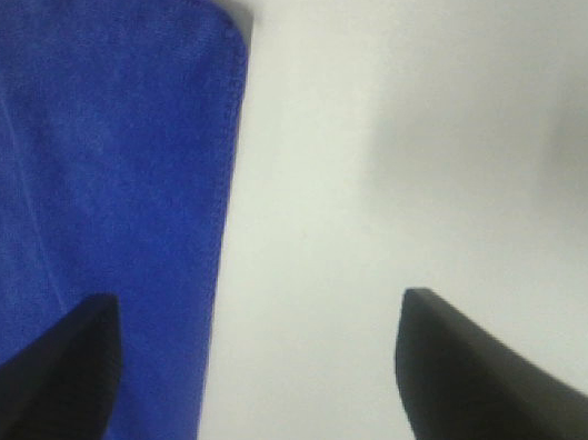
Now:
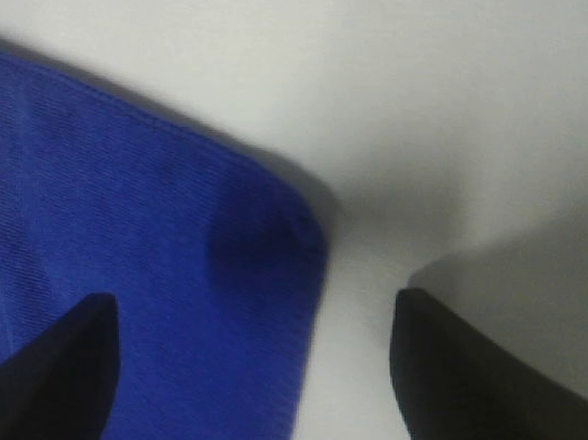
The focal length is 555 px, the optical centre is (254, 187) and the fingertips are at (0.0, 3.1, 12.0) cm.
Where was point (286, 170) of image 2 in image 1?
[220, 1]
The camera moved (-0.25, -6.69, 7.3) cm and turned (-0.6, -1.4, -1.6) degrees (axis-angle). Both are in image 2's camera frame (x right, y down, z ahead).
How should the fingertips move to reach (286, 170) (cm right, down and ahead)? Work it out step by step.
Match in image 1: (220, 1)
Lens distortion: small
With the camera's turn undone = (220, 1) rotated by (0.6, 1.4, 1.6) degrees = (239, -6)
Parallax in y = -6 - 170 = -176 px
Pixels from centre = -6 - 187 = -193 px
Depth = (focal length * move down - pixels from centre * move ahead) / parallax = (555 * (-6.69) - (-193) * 7.3) / (-176) = (-3712.95 - (-1408.9)) / (-176) = -2304.05 / (-176) = 13.1 cm
Right of the camera = (x - centre x) * depth / focal length = (286 - 254) * 13.1 / 555 = 0.8 cm
Down from the camera = (y - centre y) * depth / focal length = (170 - 187) * 13.1 / 555 = -0.4 cm
From the fingertips = (right, down, depth) - fingertips = (0.8, -0.4, 13.1) - (0.0, 3.1, 12.0) = (0.8, -3.5, 1.1) cm
Between the fingers? no
